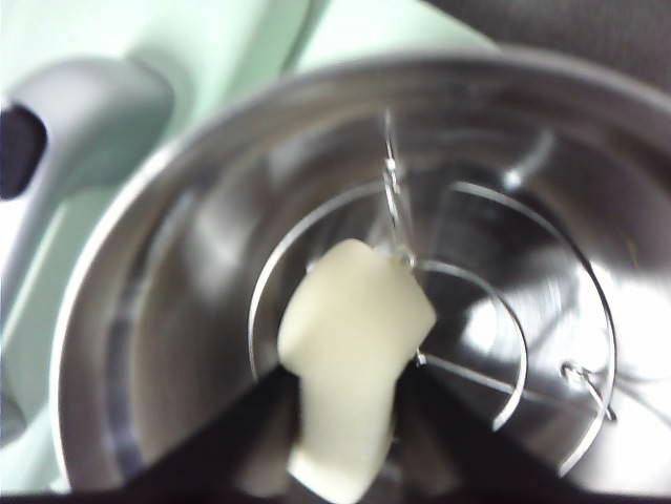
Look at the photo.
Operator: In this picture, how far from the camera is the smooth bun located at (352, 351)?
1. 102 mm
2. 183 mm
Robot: 1. 102 mm
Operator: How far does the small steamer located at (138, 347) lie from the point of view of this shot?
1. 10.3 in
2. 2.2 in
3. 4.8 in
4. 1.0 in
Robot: 3. 4.8 in
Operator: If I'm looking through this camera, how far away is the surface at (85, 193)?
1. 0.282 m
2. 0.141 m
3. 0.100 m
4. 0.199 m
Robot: 2. 0.141 m
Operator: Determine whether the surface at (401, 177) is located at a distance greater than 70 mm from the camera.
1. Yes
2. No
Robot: 1. Yes
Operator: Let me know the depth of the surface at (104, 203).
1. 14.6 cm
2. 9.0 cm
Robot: 1. 14.6 cm
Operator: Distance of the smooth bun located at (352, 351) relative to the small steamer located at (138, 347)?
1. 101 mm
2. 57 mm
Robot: 2. 57 mm
